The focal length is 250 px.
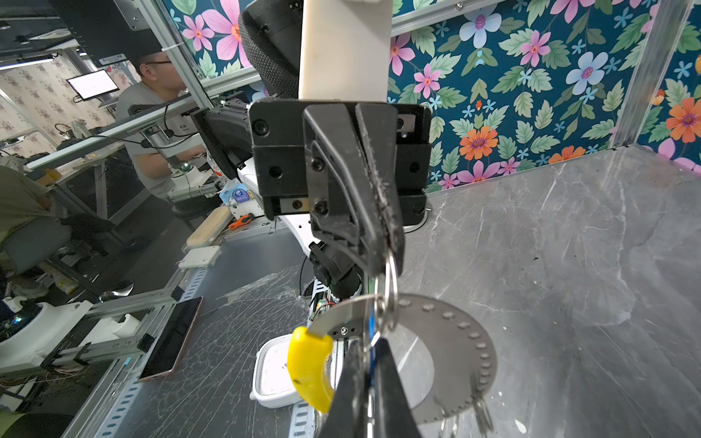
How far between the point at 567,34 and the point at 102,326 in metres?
1.308

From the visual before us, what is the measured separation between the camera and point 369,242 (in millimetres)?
71

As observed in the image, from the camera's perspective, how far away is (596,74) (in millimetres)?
600

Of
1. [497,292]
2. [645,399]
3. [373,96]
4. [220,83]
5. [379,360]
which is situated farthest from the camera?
[220,83]

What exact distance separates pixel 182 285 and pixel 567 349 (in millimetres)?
851

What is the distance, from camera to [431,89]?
24.03 inches

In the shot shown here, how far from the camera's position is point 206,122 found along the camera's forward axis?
0.350 m

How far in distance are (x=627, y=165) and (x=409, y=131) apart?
2.406 feet

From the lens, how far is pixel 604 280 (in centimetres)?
40.8

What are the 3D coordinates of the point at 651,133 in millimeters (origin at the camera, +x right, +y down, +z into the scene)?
(709, -182, 615)

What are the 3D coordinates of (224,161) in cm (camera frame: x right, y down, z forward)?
(-23.8, -7.7, 40.9)

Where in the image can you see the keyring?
[454,333]

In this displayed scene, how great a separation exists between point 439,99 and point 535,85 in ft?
0.774

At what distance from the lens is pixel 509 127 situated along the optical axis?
2.197 feet

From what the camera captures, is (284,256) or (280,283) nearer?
(280,283)

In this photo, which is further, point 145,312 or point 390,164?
point 145,312

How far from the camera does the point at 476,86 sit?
0.609 metres

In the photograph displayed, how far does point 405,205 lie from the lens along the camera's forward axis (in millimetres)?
153

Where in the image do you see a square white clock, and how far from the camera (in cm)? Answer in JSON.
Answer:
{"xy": [277, 374], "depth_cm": 39.3}
